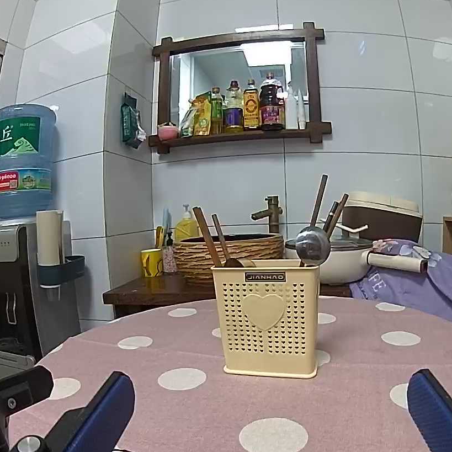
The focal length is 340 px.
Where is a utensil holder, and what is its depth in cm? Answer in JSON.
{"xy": [268, 304], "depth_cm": 43.9}
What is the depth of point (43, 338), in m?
0.908
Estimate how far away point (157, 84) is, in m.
1.329
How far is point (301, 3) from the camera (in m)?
1.218
